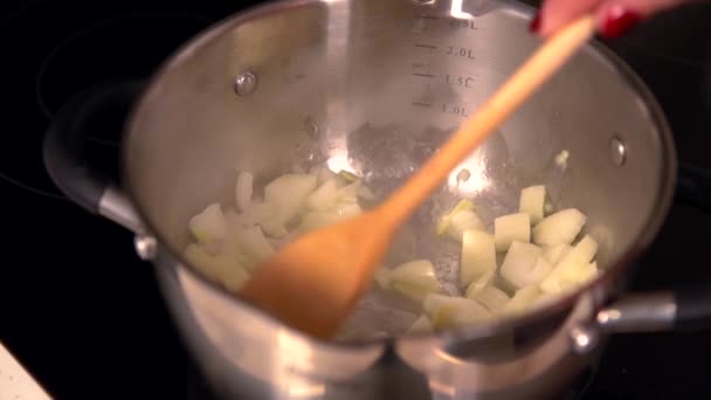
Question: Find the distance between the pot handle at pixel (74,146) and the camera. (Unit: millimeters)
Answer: About 492 mm from the camera.

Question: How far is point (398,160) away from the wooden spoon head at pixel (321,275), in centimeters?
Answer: Close to 14.1 cm.

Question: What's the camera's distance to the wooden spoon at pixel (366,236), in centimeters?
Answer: Depth: 48.7 cm.

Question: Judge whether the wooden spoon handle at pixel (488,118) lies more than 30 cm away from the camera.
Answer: Yes

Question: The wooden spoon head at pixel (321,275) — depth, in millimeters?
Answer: The camera is 489 mm from the wooden spoon head at pixel (321,275).

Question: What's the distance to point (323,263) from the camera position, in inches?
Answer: Somewhere near 19.2 in.

